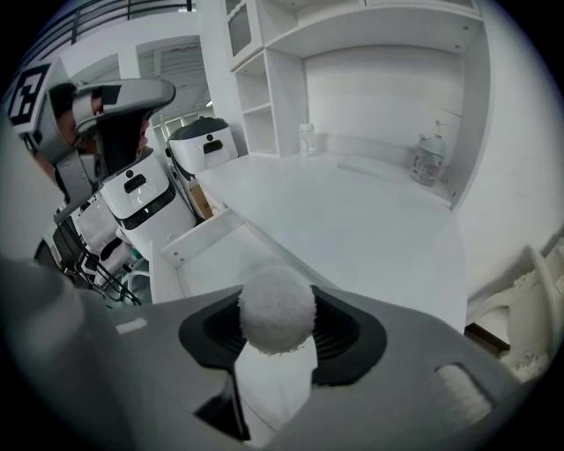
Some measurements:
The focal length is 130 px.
What's the distance to the point at (289, 309) from the camera position?
77 millimetres.
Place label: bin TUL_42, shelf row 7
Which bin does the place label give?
TUL_42
distance from camera to the point at (260, 203)?
318 millimetres.
Depth estimate for the small white fuzzy ball located at (277, 306), please.
78 millimetres.
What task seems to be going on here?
The gripper seems to be moving a held item to or from the open drawer.
If you measured straight from the small white fuzzy ball located at (277, 306) to the point at (260, 203) with a ruler, what would you get?
264 millimetres.
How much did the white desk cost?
Can't tell from the photo.
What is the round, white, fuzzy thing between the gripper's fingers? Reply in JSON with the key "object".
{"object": "fluffy ball"}
